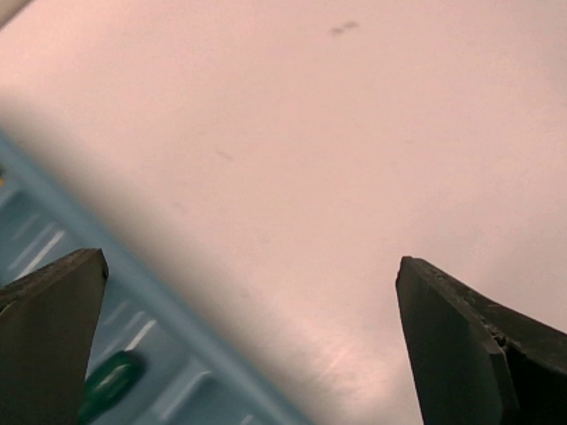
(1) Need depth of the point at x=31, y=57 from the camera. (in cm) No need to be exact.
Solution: 59
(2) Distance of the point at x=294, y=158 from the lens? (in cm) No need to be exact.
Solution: 51
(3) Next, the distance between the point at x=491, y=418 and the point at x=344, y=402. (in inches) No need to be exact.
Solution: 14
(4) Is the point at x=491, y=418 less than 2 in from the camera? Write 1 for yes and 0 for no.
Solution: 0
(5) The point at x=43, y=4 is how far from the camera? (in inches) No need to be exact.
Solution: 24
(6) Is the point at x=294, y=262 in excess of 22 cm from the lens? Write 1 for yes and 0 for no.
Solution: 1
